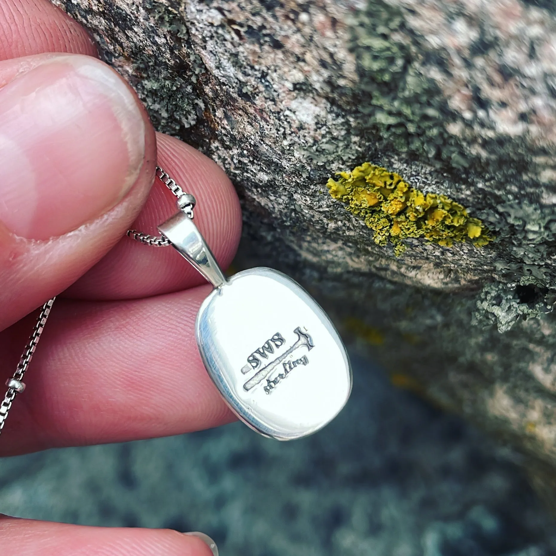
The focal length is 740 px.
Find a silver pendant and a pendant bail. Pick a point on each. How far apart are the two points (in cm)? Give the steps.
Silver pendant: at (265, 345), depth ≈ 7.4 cm
Pendant bail: at (192, 247), depth ≈ 7.3 cm
Gap in the image plane ≈ 1.2 cm
Depth gap = 7.4 - 7.3 = 0.1 cm
Total distance = sqrt(gap in the image plane^2 + depth gap^2) = sqrt(1.2^2 + 0.1^2) = 1.2 cm
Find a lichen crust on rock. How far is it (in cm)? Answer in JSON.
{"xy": [405, 209], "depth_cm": 7.0}
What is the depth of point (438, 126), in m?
0.06
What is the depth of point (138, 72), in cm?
7.7
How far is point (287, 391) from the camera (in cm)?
7.4
